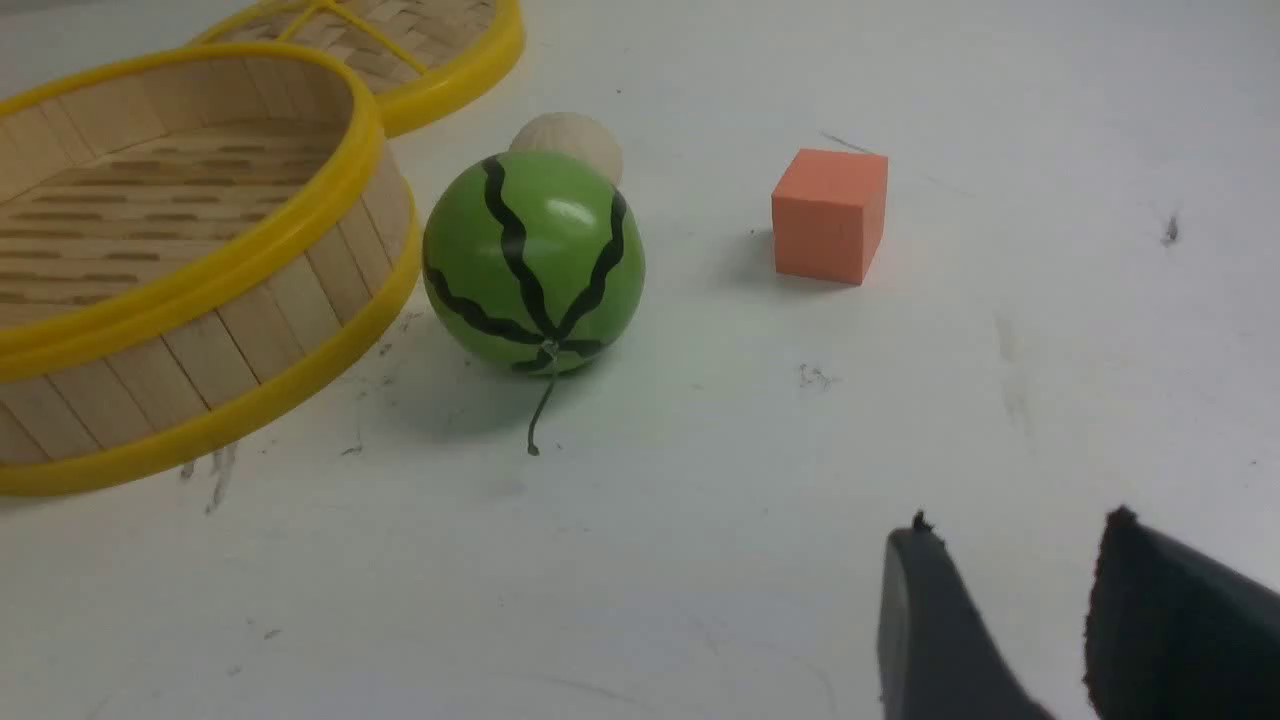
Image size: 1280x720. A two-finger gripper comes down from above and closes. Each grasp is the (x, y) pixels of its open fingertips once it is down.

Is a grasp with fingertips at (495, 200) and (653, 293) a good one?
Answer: Yes

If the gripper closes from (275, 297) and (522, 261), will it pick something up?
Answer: No

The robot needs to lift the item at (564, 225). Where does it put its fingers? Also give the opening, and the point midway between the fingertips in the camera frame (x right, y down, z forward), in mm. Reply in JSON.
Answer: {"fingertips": [[409, 271], [661, 250]], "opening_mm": 87, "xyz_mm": [-42, -38, 299]}

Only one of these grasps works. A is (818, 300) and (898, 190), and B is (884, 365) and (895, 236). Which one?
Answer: A

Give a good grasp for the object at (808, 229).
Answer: [[763, 230], [910, 247]]

